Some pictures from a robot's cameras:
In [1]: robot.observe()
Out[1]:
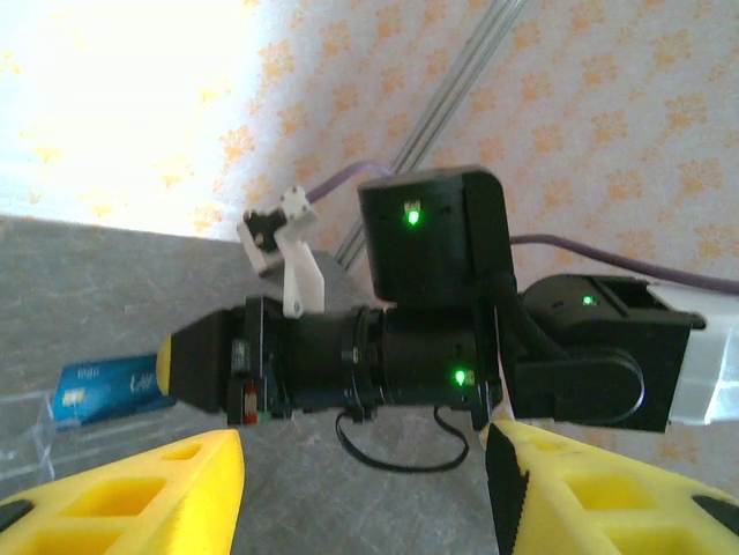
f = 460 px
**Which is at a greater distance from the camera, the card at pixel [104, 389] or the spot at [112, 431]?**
the spot at [112, 431]

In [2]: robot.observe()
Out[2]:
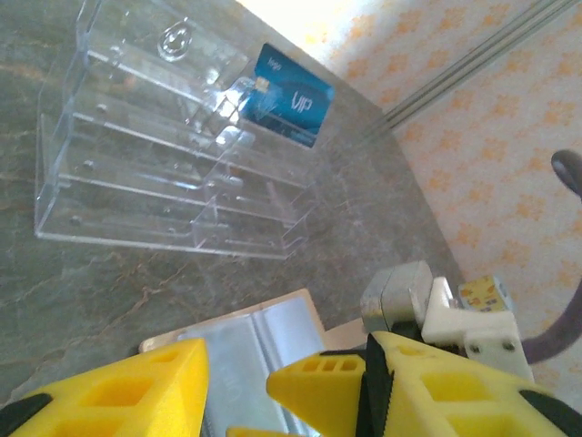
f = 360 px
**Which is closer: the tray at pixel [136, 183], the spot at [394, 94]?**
the tray at pixel [136, 183]

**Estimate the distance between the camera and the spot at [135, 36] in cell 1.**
0.480 m

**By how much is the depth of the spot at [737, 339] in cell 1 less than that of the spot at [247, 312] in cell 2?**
0.067 m

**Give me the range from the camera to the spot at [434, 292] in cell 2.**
0.141 m

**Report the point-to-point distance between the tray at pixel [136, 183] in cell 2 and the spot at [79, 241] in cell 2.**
0.051 m

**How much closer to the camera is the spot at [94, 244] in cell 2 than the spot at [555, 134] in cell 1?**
0.527 m

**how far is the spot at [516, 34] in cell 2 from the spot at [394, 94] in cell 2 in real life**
0.261 m

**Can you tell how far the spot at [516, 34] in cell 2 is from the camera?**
0.727 m

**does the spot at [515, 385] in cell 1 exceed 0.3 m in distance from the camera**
nope

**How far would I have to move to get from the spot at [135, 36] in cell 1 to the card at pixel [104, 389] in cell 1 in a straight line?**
0.392 m

